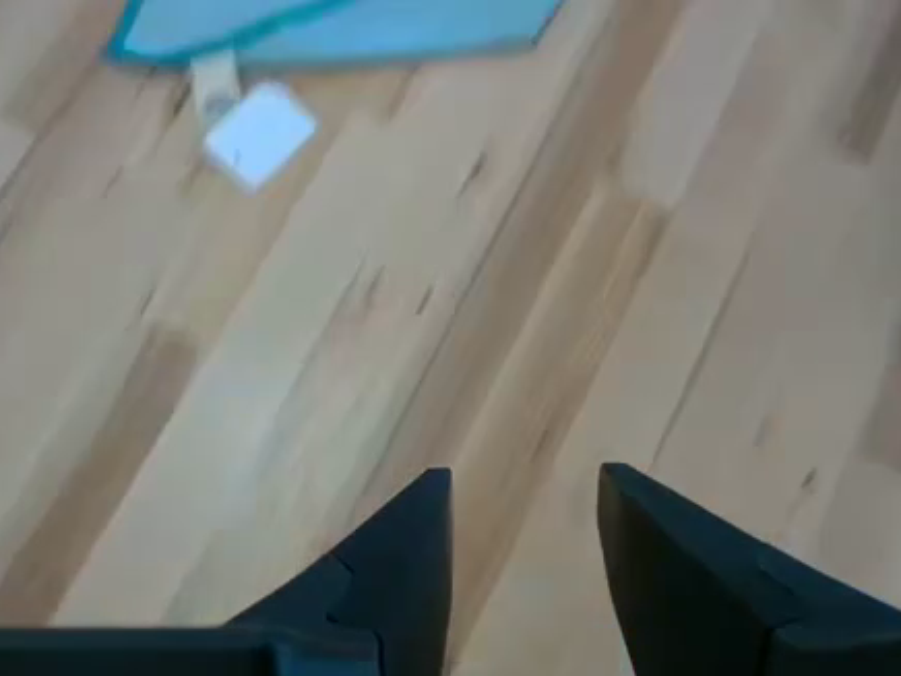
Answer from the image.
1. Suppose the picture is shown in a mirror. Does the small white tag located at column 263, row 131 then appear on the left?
no
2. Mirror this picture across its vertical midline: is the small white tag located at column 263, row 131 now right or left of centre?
right
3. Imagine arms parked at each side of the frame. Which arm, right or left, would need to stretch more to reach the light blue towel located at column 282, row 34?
right
